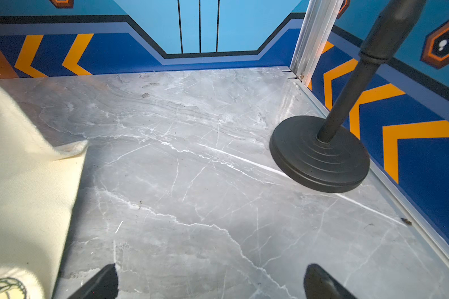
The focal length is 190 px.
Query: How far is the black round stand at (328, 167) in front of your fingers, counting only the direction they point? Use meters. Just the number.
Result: 0.126
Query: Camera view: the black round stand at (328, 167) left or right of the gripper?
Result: right
